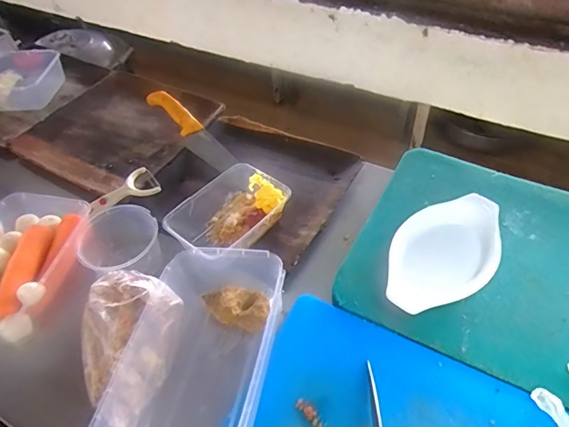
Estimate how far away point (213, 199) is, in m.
0.655
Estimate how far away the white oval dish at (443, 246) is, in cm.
61.7
